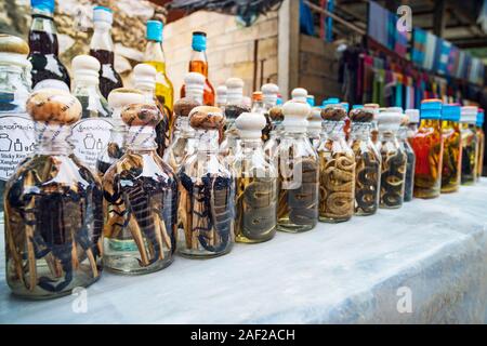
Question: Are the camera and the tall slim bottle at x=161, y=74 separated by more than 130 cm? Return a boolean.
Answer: False

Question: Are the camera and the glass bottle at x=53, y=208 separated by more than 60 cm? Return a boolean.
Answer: False

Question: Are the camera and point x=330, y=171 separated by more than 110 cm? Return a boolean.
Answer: False

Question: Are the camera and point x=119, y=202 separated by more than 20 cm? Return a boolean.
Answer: True

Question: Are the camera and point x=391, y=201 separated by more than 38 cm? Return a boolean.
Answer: True

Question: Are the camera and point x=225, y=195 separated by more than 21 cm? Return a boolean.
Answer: True

